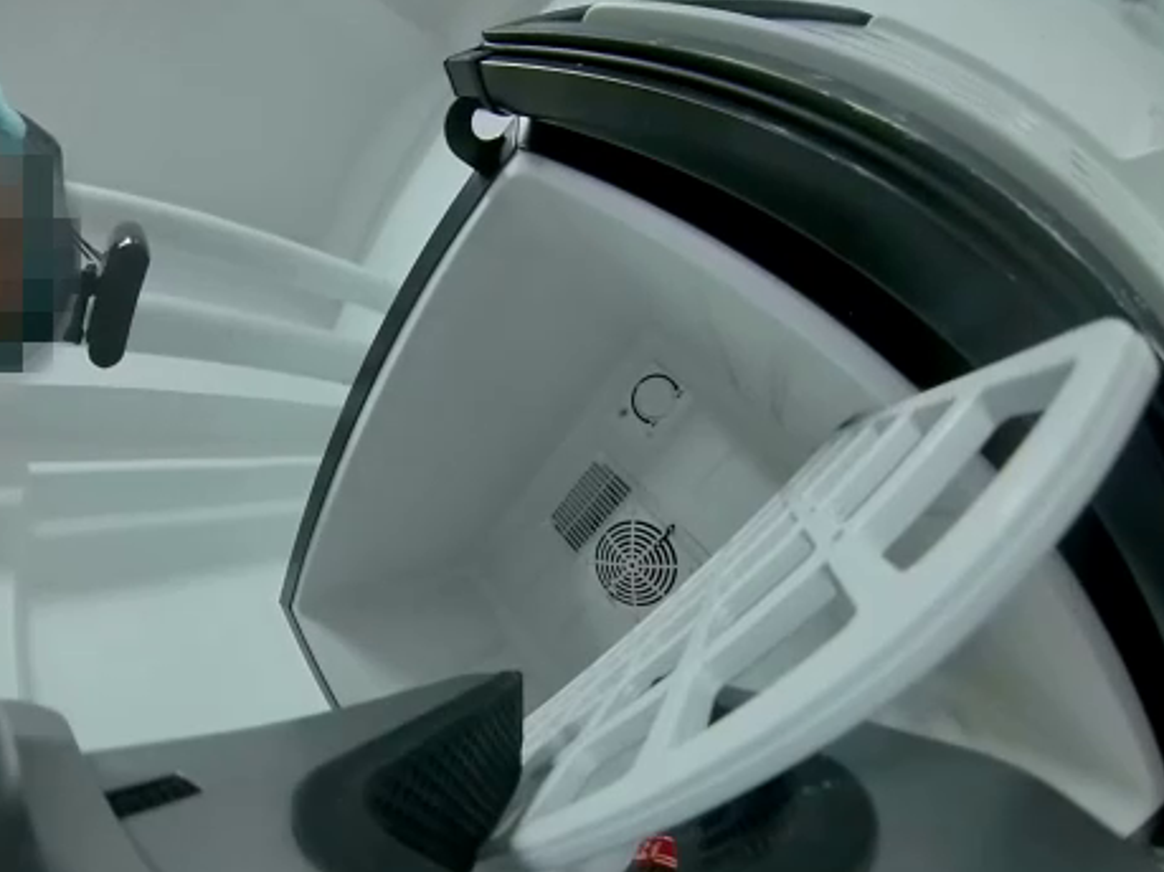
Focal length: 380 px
### please estimate depth for the fan grille seen at <632, 548>
[mm]
343 mm

### How wide do my fingers need to spread to hold the fan grille seen at <632, 548>, in mm?
74 mm

